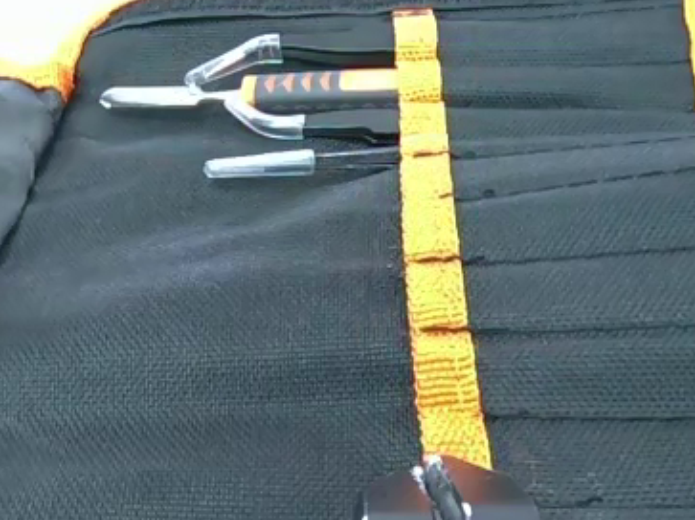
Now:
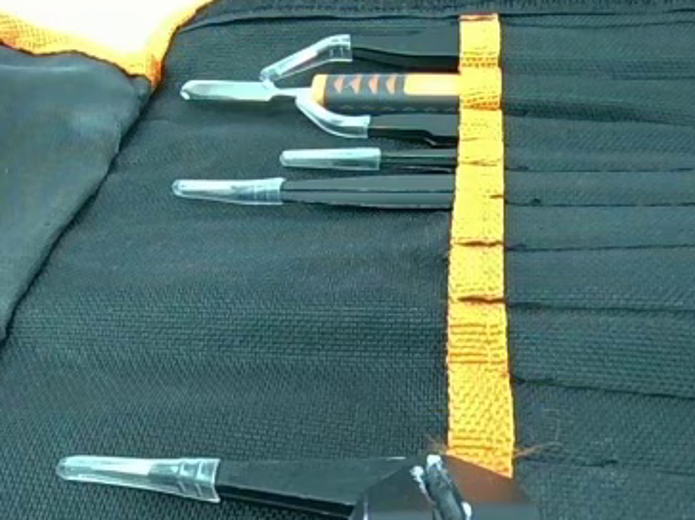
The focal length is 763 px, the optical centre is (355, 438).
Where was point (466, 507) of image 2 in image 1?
on the gripper
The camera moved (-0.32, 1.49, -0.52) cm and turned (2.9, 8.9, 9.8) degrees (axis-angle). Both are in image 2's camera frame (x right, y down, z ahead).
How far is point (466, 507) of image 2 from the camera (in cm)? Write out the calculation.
Match in image 1: it moves with the camera, so can't triangulate
Depth ≈ 7.8 cm
